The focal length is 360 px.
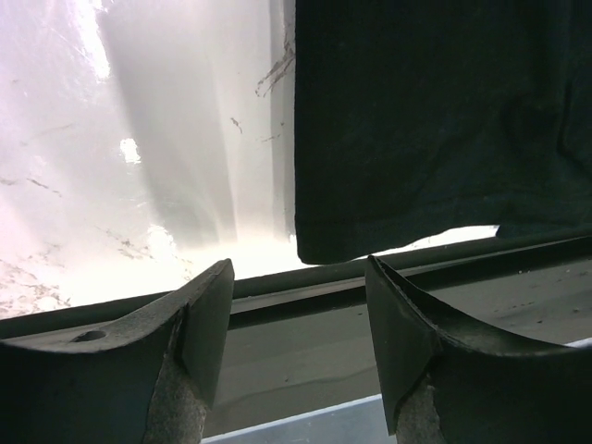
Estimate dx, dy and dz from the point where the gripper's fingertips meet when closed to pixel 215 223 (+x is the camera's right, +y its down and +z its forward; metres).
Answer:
(-0.035, -0.019, 0.005)

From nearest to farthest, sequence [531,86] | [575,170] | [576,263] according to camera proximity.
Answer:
[531,86] < [575,170] < [576,263]

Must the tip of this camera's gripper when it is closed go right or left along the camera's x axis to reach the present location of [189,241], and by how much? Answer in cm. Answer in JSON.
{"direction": "left", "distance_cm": 4.7}

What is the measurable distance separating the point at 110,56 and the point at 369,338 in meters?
0.206

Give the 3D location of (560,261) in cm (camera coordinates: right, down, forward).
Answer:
(17.9, 2.6, 24.8)

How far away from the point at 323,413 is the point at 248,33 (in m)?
0.270

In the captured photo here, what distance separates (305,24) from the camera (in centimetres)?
11.3

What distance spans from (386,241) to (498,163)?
0.208 feet

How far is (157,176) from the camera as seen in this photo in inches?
5.30

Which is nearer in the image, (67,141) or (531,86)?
(67,141)

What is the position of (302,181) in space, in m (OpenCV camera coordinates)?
(0.000, -0.017, 0.146)

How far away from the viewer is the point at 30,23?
0.321ft

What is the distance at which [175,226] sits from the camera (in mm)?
150

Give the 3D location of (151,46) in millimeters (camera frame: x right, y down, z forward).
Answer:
(-45, -53, 108)

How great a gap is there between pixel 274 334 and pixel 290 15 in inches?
6.37

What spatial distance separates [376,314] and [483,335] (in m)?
0.057

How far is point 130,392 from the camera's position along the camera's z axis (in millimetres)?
62

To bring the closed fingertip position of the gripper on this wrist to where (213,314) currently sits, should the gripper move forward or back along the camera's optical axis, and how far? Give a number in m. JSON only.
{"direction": "back", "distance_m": 0.034}

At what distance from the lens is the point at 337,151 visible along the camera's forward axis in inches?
5.58

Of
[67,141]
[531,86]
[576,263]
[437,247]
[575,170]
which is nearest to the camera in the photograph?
[67,141]

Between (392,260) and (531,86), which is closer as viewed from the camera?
(531,86)

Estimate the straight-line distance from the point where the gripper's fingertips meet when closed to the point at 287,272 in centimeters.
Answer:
3.6

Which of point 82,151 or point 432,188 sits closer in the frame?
point 82,151

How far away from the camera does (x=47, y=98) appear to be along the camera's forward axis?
11.0cm

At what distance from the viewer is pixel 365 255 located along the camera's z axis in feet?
0.571

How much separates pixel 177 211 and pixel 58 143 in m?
0.046

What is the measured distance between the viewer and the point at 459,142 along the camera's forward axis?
157 mm
